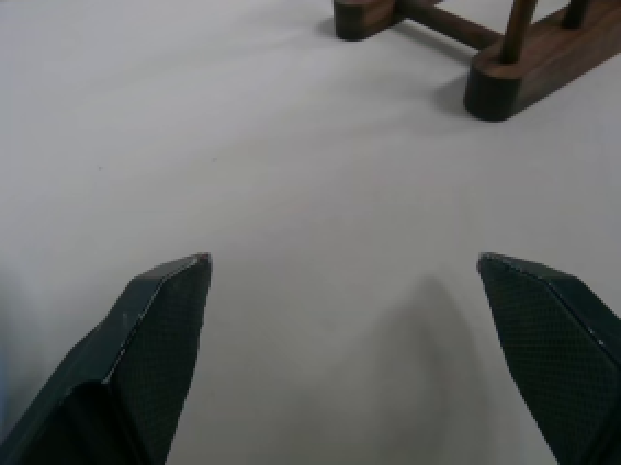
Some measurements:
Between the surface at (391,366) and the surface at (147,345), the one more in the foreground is the surface at (147,345).
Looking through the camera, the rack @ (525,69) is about 15.3 cm away.
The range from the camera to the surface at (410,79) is 18.6 cm.
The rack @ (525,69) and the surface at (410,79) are 5.1 cm apart.
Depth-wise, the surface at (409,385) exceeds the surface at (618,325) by 3.7 cm.
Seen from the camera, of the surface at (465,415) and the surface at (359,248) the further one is the surface at (359,248).
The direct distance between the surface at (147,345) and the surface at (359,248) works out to 7.9 cm.
